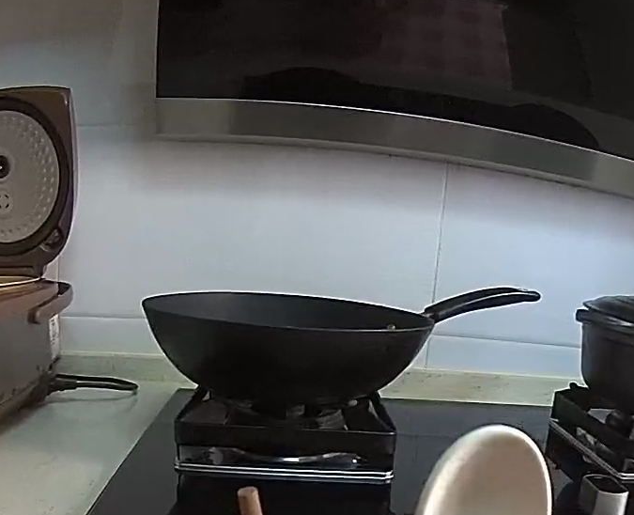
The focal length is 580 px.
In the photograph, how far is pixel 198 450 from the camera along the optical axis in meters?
0.53

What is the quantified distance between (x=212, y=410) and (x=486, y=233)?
0.55 m

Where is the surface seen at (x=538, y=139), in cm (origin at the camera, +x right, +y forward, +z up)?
(31.2, 79.7, 18.4)

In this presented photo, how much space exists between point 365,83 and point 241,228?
0.29m

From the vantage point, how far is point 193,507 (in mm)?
451

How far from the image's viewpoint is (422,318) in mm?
644

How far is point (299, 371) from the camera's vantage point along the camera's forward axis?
20.18 inches

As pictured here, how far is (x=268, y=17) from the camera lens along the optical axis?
0.72m

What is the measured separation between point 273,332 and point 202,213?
18.12 inches

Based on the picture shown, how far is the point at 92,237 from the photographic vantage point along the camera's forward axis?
0.89 metres

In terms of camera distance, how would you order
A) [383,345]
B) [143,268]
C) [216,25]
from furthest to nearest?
1. [143,268]
2. [216,25]
3. [383,345]

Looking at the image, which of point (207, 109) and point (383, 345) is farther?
point (207, 109)

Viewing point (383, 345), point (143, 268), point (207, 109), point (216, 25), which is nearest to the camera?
point (383, 345)

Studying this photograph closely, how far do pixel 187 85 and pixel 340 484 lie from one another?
557 mm

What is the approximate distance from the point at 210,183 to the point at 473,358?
50.9 cm

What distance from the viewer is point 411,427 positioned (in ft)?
2.31

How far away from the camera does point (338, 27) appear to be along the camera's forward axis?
72.6cm

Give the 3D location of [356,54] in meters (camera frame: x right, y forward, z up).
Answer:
(0.043, 0.746, 0.273)

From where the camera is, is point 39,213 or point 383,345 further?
point 39,213

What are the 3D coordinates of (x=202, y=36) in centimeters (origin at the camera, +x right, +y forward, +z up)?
(-15.9, 73.2, 30.1)

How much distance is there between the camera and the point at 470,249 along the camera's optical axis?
2.992 ft

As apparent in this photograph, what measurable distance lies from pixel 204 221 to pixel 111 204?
0.16 metres

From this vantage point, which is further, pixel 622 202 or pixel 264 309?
pixel 622 202
